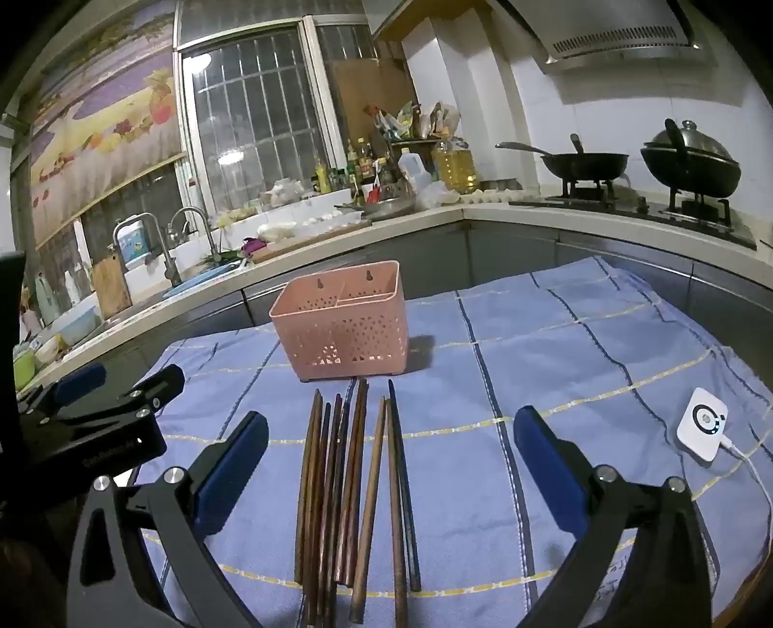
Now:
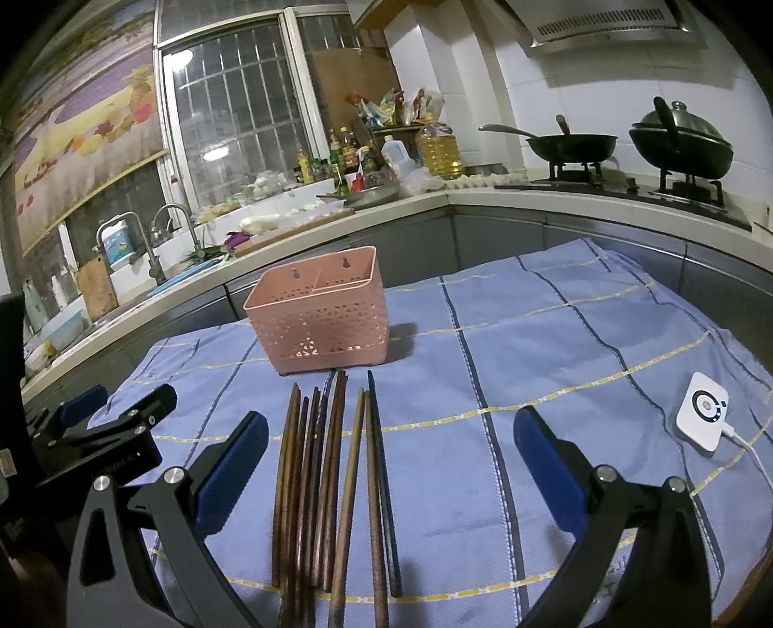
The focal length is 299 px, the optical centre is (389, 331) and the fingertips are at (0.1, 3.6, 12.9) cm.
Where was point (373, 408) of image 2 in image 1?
[394, 416]
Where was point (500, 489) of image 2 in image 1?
[513, 492]
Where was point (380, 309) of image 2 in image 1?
[403, 322]
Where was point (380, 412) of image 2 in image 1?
[401, 420]
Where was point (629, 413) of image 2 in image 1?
[633, 425]
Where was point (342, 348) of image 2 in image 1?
[364, 357]
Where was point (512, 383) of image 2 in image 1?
[525, 395]
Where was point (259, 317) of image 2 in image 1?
[284, 325]
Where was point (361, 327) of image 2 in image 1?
[384, 338]
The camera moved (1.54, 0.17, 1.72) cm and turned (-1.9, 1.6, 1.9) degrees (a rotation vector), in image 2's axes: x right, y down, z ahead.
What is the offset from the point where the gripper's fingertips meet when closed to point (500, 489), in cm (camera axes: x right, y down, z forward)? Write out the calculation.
In image 1: (513, 492)
Lens distortion: too large to triangulate
Estimated depth ≈ 18.8 cm
Right of the camera ≈ 8.3 cm
Down from the camera ≈ 11.7 cm
From the fingertips = (right, down, depth) − fingertips = (8.3, 11.7, 18.8) − (0.1, 3.6, 12.9) = (8.2, 8.1, 5.9) cm
Would closing now pinch that exact spot? no
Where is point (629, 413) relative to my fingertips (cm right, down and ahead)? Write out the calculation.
In image 1: (633, 425)
Lens distortion: too large to triangulate
Estimated depth ≈ 19.6 cm
Right of the camera ≈ 21.7 cm
Down from the camera ≈ 7.4 cm
From the fingertips = (right, down, depth) − fingertips = (21.7, 7.4, 19.6) − (0.1, 3.6, 12.9) = (21.6, 3.8, 6.7) cm
Would closing now pinch that exact spot? no
